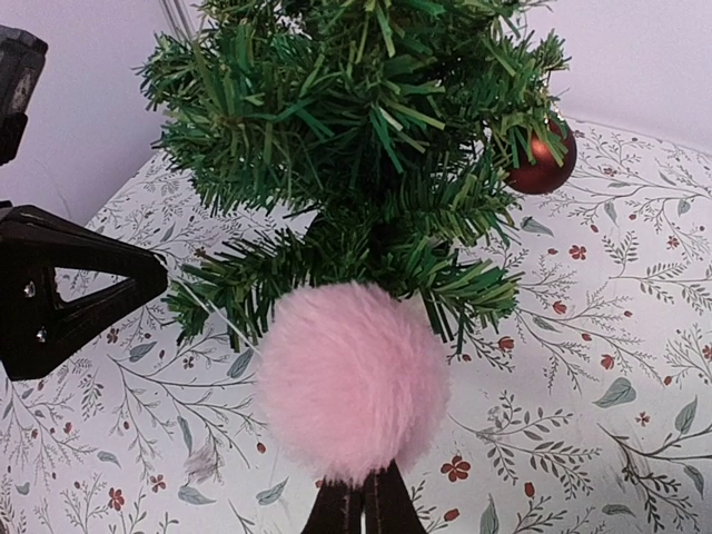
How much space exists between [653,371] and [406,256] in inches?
8.74

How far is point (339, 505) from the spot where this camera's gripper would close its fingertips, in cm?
2.9

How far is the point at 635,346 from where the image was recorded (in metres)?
0.22

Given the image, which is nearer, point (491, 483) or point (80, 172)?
point (491, 483)

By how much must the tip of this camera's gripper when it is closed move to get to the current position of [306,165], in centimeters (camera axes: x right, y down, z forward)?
(-1.7, -8.4, 2.2)

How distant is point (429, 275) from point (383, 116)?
0.06 meters

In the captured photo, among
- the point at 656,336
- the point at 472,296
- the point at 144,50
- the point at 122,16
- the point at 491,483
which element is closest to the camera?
the point at 472,296

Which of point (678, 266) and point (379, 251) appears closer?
point (379, 251)

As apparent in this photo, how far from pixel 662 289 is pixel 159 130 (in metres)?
0.77

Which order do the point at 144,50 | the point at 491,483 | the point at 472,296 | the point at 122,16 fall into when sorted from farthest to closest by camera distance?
the point at 144,50 → the point at 122,16 → the point at 491,483 → the point at 472,296

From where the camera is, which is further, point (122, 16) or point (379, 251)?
point (122, 16)

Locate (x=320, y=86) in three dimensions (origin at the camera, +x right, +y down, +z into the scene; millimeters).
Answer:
(-10, -49, 96)

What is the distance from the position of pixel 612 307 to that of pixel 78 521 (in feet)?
1.51

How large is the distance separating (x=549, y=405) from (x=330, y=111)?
21.9 cm

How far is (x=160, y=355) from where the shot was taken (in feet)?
0.97

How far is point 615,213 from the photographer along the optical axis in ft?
0.98

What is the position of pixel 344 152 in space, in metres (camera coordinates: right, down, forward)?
(-0.004, -0.035, 0.115)

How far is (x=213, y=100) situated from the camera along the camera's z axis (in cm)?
8.4

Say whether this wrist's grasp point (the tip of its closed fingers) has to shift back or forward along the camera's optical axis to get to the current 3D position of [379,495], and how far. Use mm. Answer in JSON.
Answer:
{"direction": "back", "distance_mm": 26}

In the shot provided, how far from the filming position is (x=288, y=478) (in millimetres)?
216

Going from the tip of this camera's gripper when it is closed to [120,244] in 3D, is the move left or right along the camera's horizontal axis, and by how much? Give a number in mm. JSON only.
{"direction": "left", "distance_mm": 103}

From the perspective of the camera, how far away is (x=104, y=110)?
49.2 centimetres

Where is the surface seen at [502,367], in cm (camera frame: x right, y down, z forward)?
(9.8, 6.9, 23.8)

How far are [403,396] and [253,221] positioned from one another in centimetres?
33.5

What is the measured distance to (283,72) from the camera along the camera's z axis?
0.09 meters

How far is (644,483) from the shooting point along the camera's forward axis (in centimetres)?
16.3

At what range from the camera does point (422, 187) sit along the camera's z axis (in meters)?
0.12
